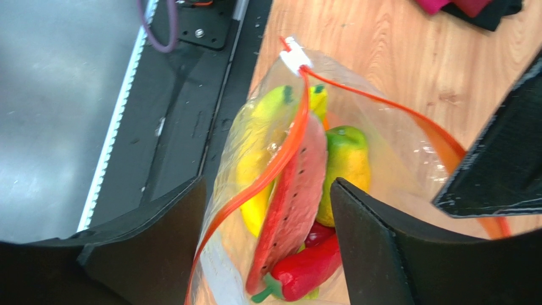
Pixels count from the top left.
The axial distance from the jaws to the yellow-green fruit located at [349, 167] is 6.1 cm.
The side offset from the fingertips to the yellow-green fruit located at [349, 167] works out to 7.3 cm right.
